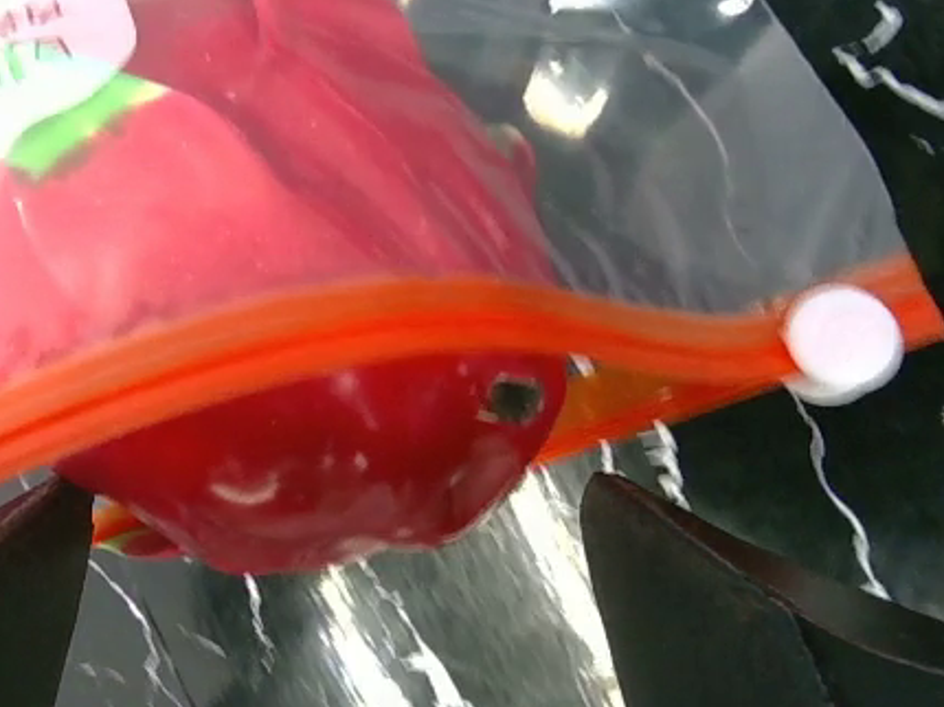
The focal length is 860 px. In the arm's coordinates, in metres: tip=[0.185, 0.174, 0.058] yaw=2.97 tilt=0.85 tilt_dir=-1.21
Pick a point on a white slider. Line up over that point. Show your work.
White slider: at (844, 334)
Where the gripper would land: (448, 441)
Gap right in the picture ≈ 0.075 m
Gap up in the picture ≈ 0.030 m
Picture right, in the arm's axes = (cos(yaw), sin(yaw)) = (cos(2.97), sin(2.97)) = (-0.985, 0.171)
Picture up, in the arm's axes = (-sin(yaw), cos(yaw)) = (-0.171, -0.985)
Move = gap right · picture right + gap up · picture up = 0.075 · (-0.985, 0.171) + 0.030 · (-0.171, -0.985) = (-0.079, -0.017) m
Target = tip + move = (0.185, 0.174) + (-0.079, -0.017) = (0.106, 0.157) m
Distance to move = √((-0.079)² + (-0.017)²) = 0.081 m
Lined up already (within 0.02 m)? 0.081 ≥ 0.02, so no
